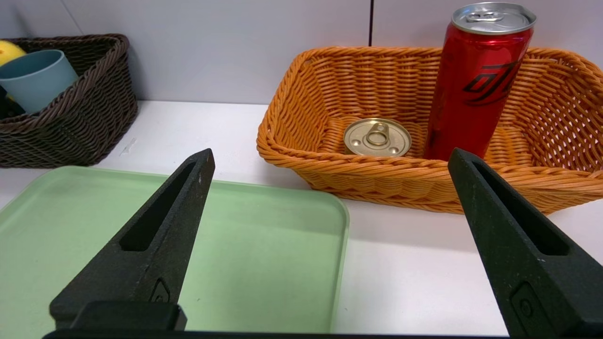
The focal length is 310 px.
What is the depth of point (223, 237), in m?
0.293
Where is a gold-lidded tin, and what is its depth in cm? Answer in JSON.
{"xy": [375, 137], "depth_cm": 30.6}
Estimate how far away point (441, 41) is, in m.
0.334
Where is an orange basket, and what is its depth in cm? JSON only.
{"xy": [348, 84], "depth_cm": 37.4}
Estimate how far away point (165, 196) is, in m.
0.095
